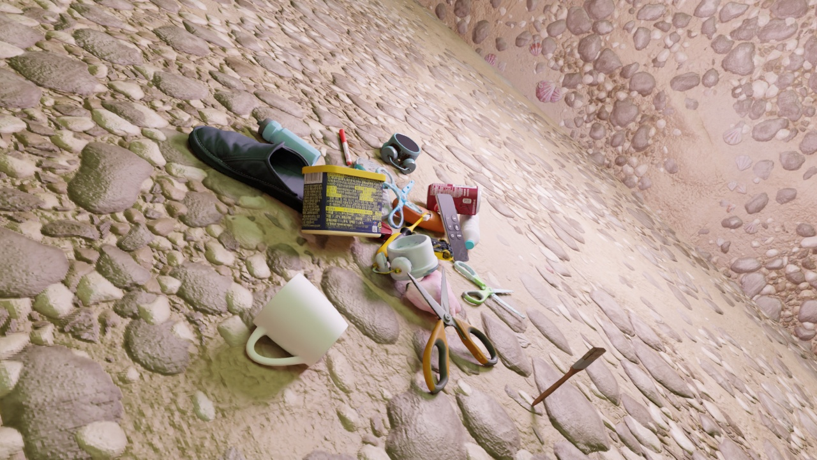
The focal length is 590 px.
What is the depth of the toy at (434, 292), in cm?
96.3
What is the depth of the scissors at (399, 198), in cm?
109.7
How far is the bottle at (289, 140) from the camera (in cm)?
109.3
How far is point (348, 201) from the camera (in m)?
0.91
